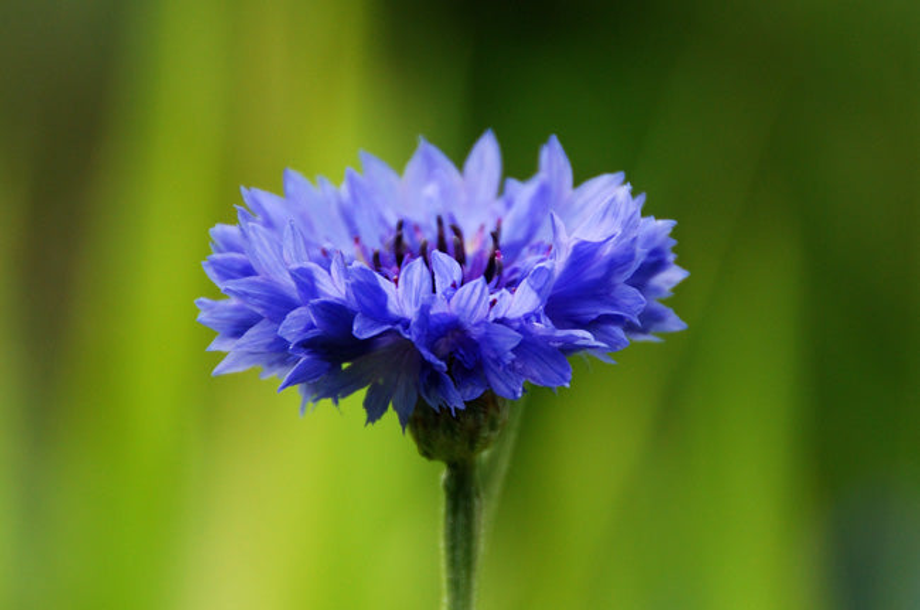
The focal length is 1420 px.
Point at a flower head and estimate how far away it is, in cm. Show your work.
Location: (435, 280)
Opposite edges: (197, 302), (685, 272)
Apparent size = sqrt((685 - 197)^2 + (302 - 272)^2) = 489 px
Real size: about 4.2 cm
Depth = focal length * real size / apparent size = 1420 * 4.2 / 489 = 12.2 cm
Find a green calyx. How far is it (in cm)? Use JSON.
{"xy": [459, 428], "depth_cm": 12.4}
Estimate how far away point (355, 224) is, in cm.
14.1
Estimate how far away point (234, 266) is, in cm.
12.3
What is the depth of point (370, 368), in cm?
12.0
